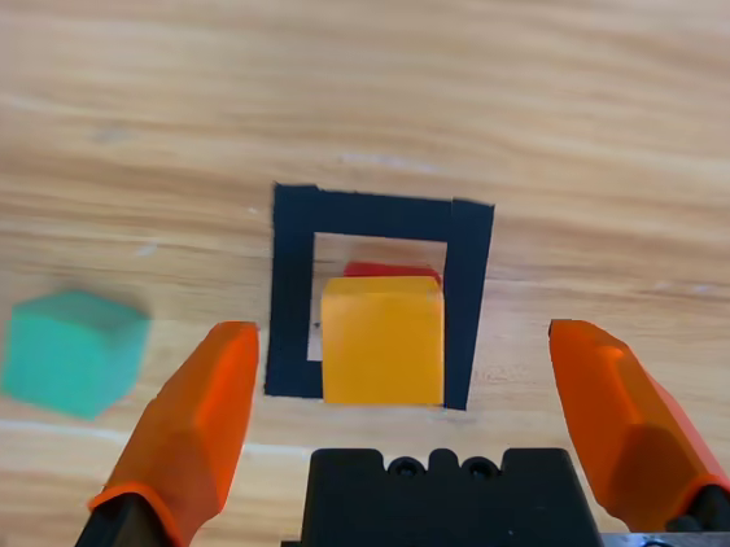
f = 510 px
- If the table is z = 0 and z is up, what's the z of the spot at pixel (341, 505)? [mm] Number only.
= 175
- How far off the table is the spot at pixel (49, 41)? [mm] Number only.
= 0
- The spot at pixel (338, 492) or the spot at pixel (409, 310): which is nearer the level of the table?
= spot at pixel (409, 310)
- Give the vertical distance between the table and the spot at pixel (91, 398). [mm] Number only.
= 40
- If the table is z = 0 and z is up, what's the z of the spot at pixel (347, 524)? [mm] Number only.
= 178
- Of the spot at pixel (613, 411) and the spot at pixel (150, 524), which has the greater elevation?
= spot at pixel (150, 524)
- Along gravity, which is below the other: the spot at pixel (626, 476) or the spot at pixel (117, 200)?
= spot at pixel (117, 200)
